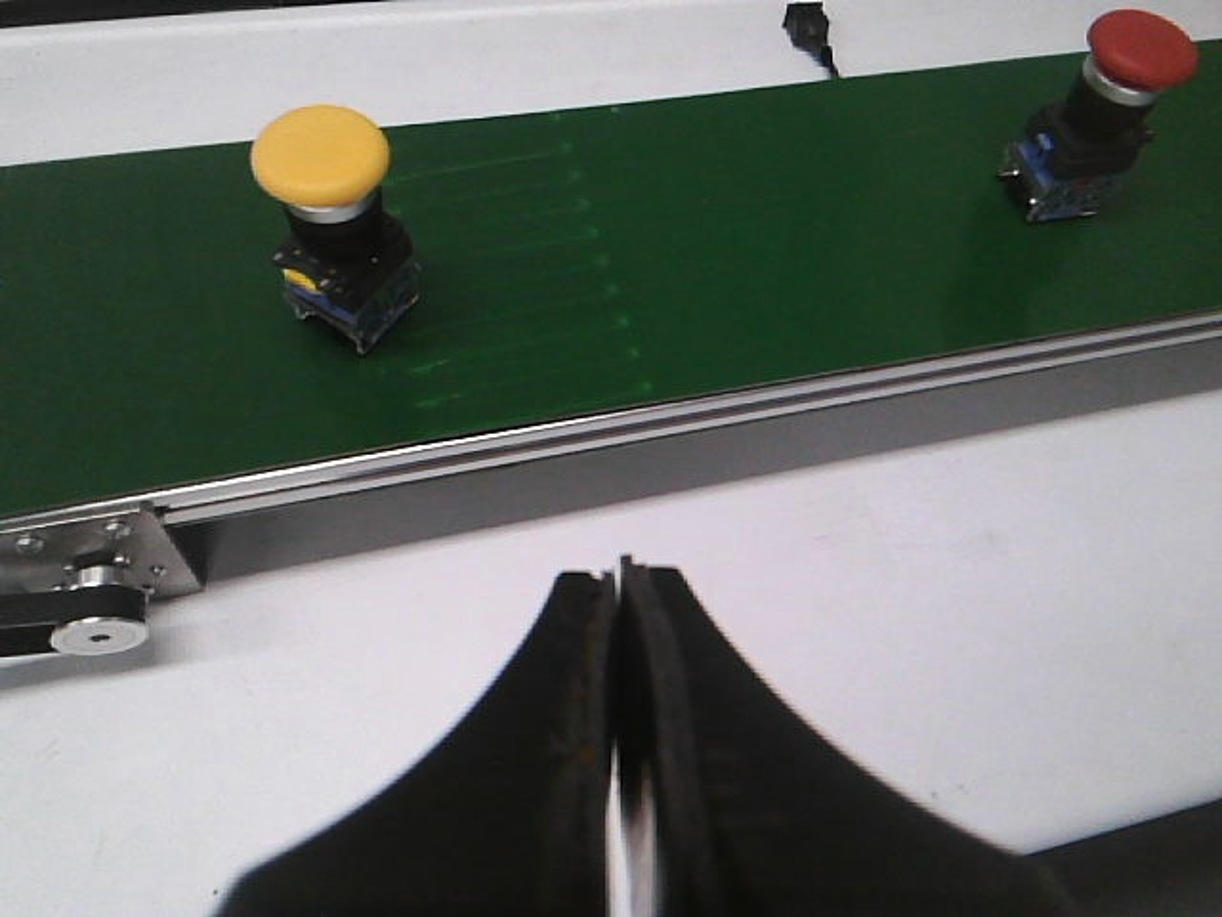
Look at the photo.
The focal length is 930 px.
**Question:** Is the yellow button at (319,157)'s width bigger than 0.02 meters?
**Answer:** Yes

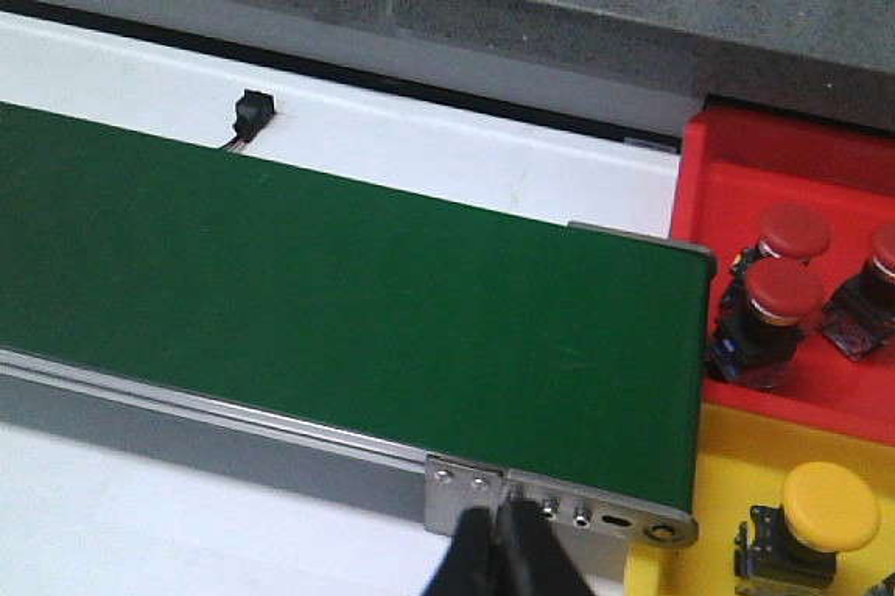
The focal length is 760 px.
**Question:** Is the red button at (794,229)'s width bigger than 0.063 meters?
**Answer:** No

